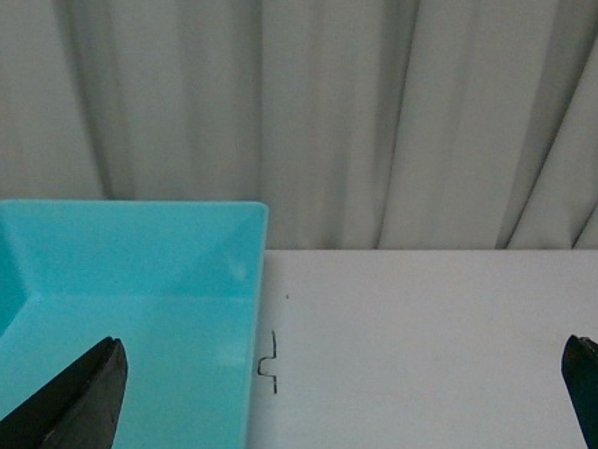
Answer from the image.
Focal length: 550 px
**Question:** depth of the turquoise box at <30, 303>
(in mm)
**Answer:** Roughly 511 millimetres

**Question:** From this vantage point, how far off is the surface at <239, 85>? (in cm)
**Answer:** Roughly 50 centimetres

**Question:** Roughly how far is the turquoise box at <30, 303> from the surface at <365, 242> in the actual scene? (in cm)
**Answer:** Roughly 35 centimetres

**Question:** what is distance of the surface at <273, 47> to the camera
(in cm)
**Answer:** Roughly 47 centimetres

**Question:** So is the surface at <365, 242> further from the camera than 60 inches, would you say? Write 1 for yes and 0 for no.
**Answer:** 0

